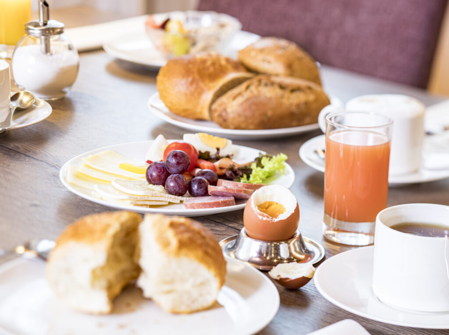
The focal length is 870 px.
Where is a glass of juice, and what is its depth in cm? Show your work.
Location: (355, 175)
Endpoints: (349, 244), (361, 112)
Apparent size = sqrt((361 - 349)^2 + (244 - 112)^2) = 133 px
Actual size ≈ 11.4 cm
Distance = focal length * actual size / apparent size = 870 * 11.4 / 133 = 74.6 cm
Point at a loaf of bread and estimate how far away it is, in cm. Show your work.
Location: (269, 103)
Endpoints: (210, 110), (328, 98)
Apparent size = sqrt((328 - 210)^2 + (110 - 98)^2) = 119 px
Actual size ≈ 13.2 cm
Distance = focal length * actual size / apparent size = 870 * 13.2 / 119 = 96.5 cm
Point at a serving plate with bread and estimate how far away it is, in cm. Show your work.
Location: (242, 91)
Endpoints: (151, 96), (338, 99)
Apparent size = sqrt((338 - 151)^2 + (99 - 96)^2) = 187 px
Actual size ≈ 21.4 cm
Distance = focal length * actual size / apparent size = 870 * 21.4 / 187 = 99.6 cm
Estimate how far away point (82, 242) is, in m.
0.58
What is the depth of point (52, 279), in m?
0.59
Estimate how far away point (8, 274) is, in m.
0.61
